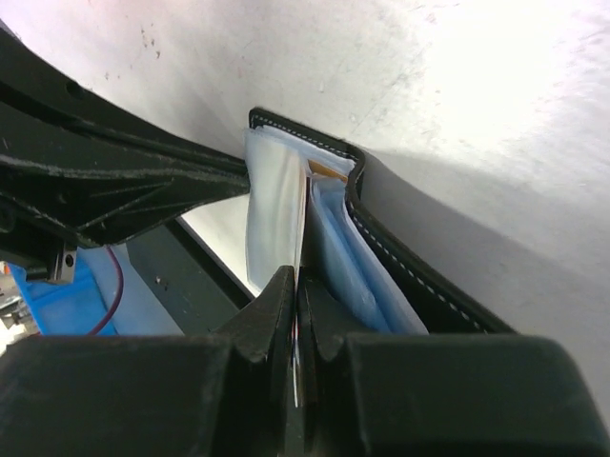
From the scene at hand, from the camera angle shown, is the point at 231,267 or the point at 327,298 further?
the point at 231,267

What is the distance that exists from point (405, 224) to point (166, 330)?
1.306 feet

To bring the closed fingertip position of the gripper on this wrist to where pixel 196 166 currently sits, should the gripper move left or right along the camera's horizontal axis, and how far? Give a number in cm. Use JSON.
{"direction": "left", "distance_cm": 4.4}

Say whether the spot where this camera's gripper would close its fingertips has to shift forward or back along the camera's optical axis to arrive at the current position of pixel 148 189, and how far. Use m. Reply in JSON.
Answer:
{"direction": "forward", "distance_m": 0.019}

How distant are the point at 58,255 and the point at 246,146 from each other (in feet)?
0.33

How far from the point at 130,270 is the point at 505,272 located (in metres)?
0.46

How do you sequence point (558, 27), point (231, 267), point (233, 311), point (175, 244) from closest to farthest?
point (558, 27), point (231, 267), point (233, 311), point (175, 244)

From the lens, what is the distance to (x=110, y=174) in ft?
0.47

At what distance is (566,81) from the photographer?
8.4 centimetres

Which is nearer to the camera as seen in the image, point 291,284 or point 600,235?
point 600,235

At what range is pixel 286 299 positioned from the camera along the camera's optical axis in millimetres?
109

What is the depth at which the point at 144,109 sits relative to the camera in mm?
261

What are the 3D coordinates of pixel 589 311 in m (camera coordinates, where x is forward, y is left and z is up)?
(0.098, -0.076, -0.022)

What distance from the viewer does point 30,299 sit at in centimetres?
64.7

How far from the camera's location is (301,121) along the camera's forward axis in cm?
15.1

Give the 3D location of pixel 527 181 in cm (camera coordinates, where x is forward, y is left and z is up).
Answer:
(9.8, -5.9, 1.2)

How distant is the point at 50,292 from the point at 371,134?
0.74m

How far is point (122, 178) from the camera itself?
0.521ft

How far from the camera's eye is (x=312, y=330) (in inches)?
3.29

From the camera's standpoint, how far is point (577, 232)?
94 millimetres

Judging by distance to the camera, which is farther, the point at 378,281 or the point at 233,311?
the point at 233,311

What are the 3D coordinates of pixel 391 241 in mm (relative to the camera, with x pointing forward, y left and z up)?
(98, -23, -4)

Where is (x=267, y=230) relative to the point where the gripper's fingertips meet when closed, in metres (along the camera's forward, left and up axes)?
(0.028, 0.014, 0.017)

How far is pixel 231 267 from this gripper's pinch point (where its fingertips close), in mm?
113

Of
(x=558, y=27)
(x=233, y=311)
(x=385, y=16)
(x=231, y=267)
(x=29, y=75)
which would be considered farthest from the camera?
(x=233, y=311)

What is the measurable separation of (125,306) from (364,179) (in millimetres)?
555

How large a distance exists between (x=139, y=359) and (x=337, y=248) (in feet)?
0.28
